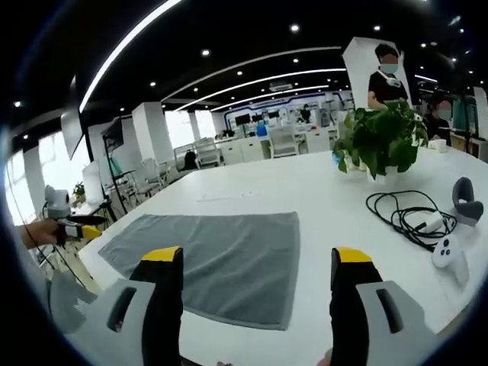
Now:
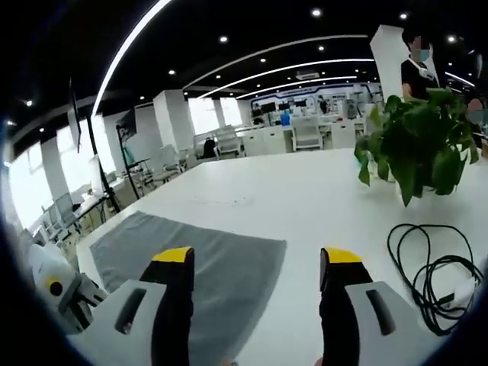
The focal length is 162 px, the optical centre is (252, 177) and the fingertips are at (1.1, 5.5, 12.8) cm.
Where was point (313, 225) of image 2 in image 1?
[312, 201]
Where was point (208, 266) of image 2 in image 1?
[236, 244]
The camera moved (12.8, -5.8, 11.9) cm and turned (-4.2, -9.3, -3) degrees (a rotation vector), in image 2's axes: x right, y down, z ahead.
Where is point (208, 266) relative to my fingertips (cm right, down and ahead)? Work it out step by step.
Match in image 1: (236, 244)
Lens distortion: too large to triangulate
Estimated depth ≈ 29.2 cm
Right of the camera ≈ -9.3 cm
Down from the camera ≈ 18.7 cm
From the fingertips = (right, down, depth) - fingertips = (-9.3, 18.7, 29.2) - (1.1, 5.5, 12.8) = (-10.4, 13.2, 16.4) cm
Between the fingers? no
